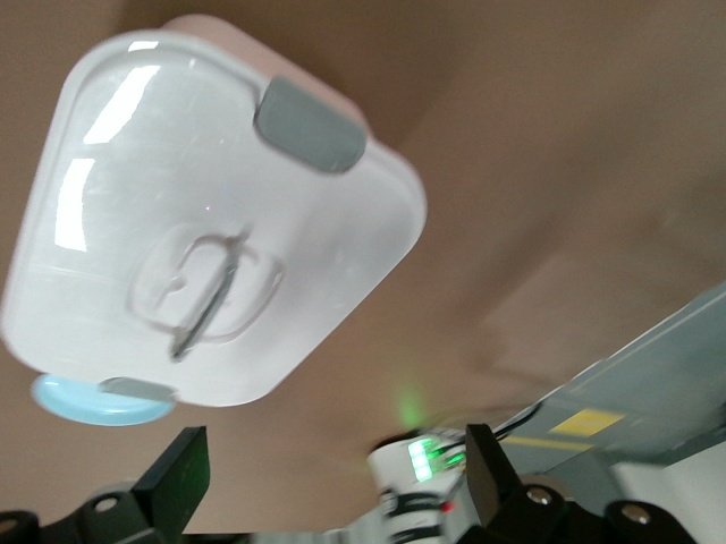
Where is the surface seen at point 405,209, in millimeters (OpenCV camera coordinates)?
(28, -45, 304)

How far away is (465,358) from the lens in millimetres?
759

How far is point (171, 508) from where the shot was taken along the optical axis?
121 mm

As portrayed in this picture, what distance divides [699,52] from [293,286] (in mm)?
439

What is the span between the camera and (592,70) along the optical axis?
0.412 meters

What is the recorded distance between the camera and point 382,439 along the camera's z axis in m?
0.956

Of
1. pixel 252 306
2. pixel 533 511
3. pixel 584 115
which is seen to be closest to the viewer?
pixel 533 511

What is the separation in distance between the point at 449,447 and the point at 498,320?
15.58 inches

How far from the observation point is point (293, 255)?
0.323 m

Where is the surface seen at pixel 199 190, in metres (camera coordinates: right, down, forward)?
(-0.103, -0.051, 0.272)

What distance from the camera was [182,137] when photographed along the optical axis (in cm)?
24.4

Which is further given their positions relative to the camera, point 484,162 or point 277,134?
point 484,162

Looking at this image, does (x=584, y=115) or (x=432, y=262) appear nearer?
(x=584, y=115)

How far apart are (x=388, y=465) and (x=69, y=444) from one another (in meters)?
0.609

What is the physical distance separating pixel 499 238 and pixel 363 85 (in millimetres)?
269

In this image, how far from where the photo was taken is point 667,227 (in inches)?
23.12

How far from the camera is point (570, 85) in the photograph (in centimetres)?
41.9

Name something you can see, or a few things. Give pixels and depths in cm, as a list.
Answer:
- box (216, 215): 28.7 cm
